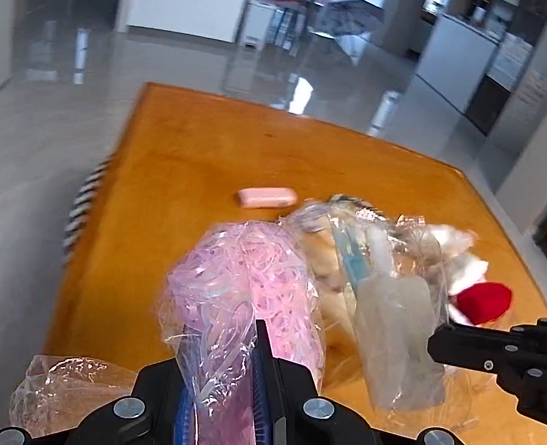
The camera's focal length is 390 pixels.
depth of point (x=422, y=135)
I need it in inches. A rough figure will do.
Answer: 98in
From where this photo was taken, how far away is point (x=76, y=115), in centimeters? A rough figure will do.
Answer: 127cm
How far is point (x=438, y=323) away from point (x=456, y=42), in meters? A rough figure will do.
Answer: 4.04m
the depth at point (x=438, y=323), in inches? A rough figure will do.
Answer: 8in
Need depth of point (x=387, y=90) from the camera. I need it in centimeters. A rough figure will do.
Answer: 312cm
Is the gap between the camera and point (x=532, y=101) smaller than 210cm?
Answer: nope
